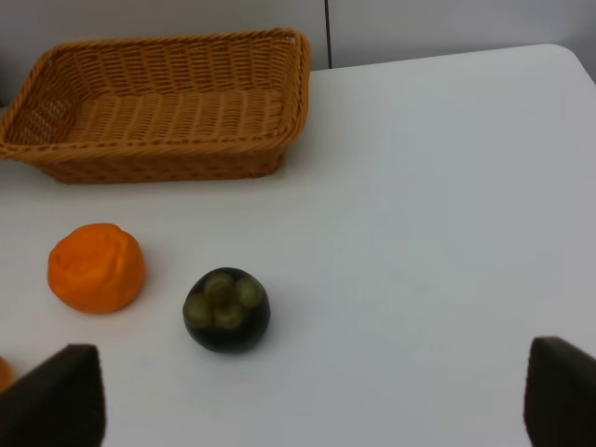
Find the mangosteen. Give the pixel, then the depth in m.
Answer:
[227, 310], 0.385 m

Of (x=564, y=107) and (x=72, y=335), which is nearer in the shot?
(x=72, y=335)

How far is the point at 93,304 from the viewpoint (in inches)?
16.65

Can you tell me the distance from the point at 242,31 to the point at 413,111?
20.2 cm

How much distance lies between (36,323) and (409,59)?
19.42 inches

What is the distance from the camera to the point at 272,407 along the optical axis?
1.266ft

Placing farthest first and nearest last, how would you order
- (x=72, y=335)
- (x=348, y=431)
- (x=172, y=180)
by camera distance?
(x=172, y=180) → (x=72, y=335) → (x=348, y=431)

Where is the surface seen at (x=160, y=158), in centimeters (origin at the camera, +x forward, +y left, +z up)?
(49.3, 12.1, 5.7)

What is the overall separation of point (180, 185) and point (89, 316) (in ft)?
0.494

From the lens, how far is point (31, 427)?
3.58 inches

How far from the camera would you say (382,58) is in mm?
678

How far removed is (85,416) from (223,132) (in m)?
0.512

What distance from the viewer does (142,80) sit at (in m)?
0.648

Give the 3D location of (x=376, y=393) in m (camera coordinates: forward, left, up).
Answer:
(0.385, -0.052, -0.114)

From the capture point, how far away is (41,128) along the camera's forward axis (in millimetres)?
579

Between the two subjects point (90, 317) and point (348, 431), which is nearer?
point (348, 431)

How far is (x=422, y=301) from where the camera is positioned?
43.2 cm

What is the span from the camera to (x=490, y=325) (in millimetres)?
412
